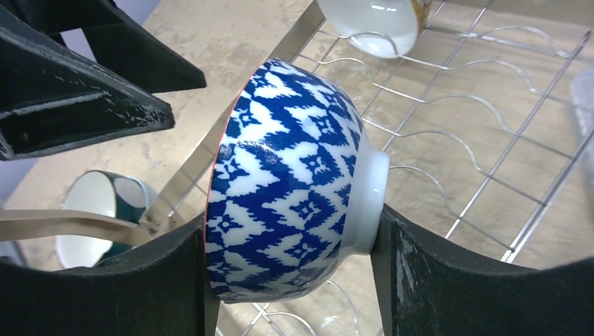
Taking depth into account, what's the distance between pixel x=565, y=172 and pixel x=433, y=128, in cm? 11.2
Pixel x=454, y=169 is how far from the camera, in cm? 28.1
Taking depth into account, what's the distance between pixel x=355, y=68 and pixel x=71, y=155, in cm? 55.5
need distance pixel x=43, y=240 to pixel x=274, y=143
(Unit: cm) 60.5
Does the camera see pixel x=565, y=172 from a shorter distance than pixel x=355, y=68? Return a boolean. true
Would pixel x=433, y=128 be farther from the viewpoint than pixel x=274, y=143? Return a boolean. true
